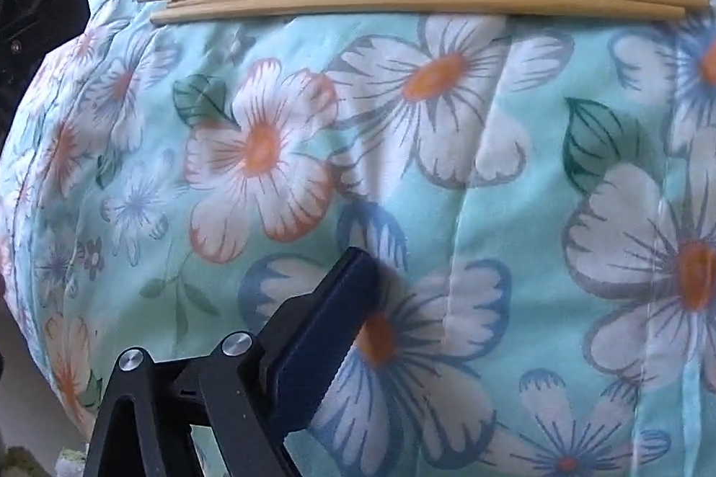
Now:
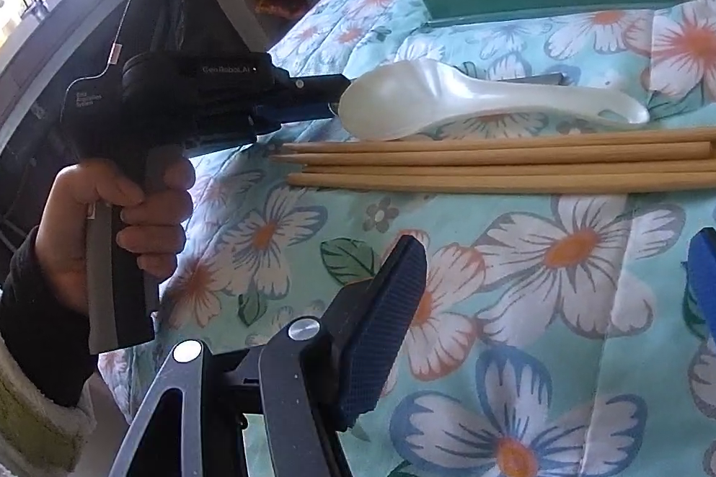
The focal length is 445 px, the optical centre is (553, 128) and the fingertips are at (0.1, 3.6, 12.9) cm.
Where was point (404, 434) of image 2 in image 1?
[255, 304]
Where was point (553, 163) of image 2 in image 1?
out of view
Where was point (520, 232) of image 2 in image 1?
[379, 58]
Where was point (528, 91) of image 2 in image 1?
out of view
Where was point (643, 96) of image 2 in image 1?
out of view
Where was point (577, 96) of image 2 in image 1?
out of view
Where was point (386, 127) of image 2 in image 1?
out of view
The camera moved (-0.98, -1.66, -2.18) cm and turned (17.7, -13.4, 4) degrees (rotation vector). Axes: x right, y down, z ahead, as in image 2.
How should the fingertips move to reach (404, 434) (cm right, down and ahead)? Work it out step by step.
Match in image 1: (255, 304)
Lens distortion: too large to triangulate
Depth by eye ~ 11.1 cm
Right of the camera ~ -4.7 cm
Down from the camera ~ 9.8 cm
From the fingertips = (right, down, depth) - fingertips = (-4.7, 9.8, 11.1) - (0.1, 3.6, 12.9) = (-4.8, 6.2, -1.8) cm
Between the fingers? no
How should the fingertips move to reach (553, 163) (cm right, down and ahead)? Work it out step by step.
Match in image 1: out of view, so can't triangulate
Depth by eye ~ 17.4 cm
Right of the camera = (x - centre x) * depth / focal length = (553 - 553) * 17.4 / 445 = 0.0 cm
Down from the camera = (y - centre y) * depth / focal length = (163 - 128) * 17.4 / 445 = 1.4 cm
From the fingertips = (right, down, depth) - fingertips = (0.0, 1.4, 17.4) - (0.1, 3.6, 12.9) = (-0.1, -2.2, 4.5) cm
Between the fingers? no
